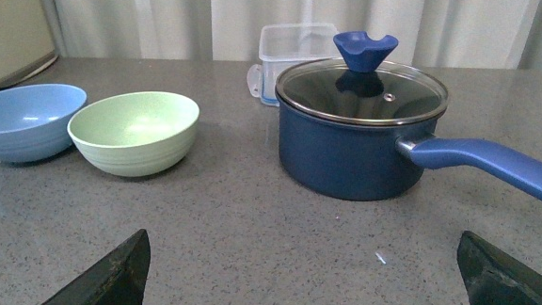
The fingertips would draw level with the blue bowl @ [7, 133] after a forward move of 24.9 cm.
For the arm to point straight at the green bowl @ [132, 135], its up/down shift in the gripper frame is 13.2 cm down.
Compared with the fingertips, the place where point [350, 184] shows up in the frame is higher.
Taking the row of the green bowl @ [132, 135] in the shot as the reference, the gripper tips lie below it.
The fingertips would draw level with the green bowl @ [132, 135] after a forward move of 32.2 cm.
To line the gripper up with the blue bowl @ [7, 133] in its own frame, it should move 26.2 cm left and 9.3 cm down.
